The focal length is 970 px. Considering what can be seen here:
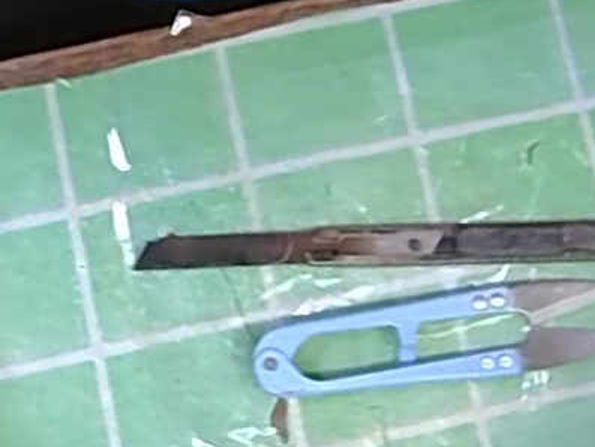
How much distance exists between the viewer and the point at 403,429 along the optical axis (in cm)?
25.8

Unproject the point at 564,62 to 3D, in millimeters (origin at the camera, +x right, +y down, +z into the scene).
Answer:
(76, -46, 275)

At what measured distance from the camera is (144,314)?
0.261m

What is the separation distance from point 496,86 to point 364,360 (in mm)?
86

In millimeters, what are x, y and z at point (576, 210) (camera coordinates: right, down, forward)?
(78, -4, 268)

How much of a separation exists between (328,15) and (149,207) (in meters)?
0.074

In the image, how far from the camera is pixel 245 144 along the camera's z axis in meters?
0.269

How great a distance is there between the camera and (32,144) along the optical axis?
270 millimetres

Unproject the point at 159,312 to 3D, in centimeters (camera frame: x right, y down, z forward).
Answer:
(-3.7, 2.4, 26.1)

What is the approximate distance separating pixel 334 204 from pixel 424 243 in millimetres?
27

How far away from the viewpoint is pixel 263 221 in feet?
0.873

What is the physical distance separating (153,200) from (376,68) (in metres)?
0.073

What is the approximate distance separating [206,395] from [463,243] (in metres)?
0.080

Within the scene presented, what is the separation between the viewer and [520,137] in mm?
271

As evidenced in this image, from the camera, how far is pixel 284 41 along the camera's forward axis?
27.4 cm

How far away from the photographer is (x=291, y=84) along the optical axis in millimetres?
273

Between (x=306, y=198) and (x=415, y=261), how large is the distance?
35mm

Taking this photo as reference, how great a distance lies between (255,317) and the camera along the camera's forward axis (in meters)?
0.262
